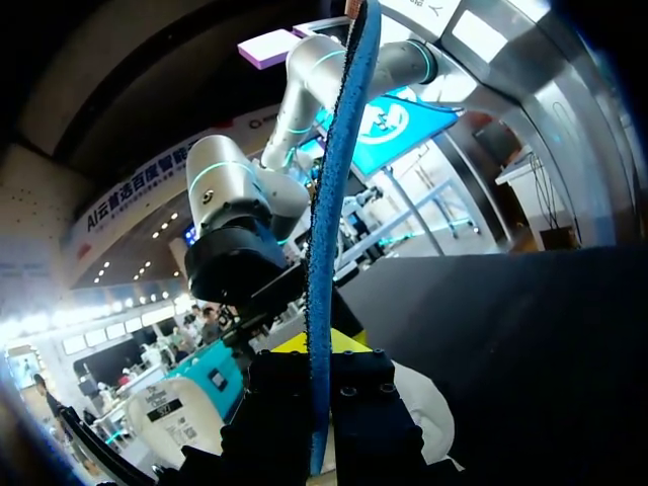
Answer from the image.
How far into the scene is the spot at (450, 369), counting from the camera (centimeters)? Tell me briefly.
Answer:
I'd say 17.5 cm.
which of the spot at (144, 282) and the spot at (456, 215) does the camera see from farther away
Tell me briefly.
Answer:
Probably the spot at (144, 282).
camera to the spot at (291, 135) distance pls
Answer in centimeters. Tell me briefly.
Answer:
About 49.6 cm from the camera.
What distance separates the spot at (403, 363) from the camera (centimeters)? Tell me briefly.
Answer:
I'd say 24.2 cm.
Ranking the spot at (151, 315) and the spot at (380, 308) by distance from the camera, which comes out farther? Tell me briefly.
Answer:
It would be the spot at (151, 315).
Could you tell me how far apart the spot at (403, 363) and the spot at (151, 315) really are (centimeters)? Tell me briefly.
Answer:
Just about 675.3 cm.
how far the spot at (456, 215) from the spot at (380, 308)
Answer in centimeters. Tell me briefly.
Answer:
Around 298.3 cm, point to point.
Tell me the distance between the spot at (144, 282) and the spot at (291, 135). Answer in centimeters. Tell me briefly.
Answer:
~715.0 cm
